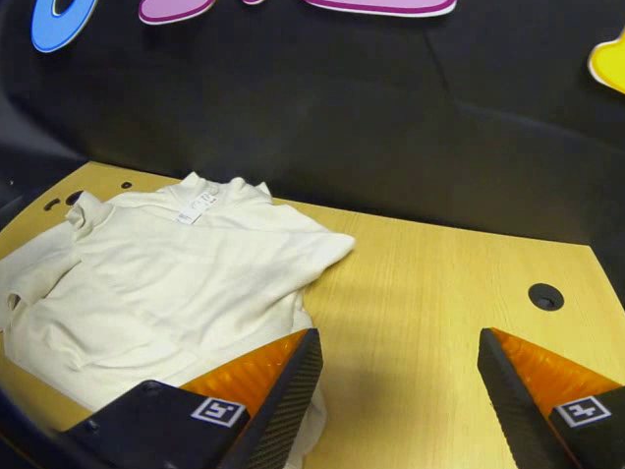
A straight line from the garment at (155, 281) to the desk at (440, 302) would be 35.6 centimetres long.
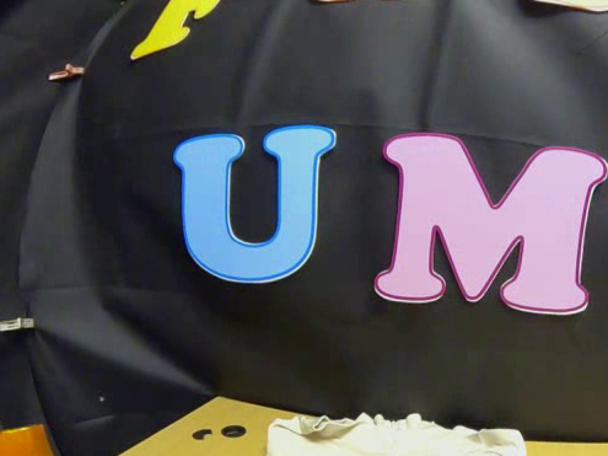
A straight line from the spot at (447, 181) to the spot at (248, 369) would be 59.1 centimetres long.
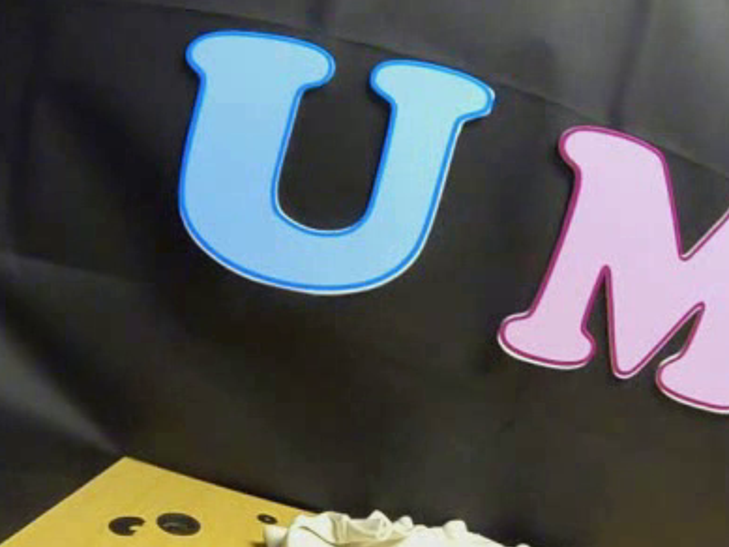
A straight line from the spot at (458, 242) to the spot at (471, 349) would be 13.9 centimetres long.
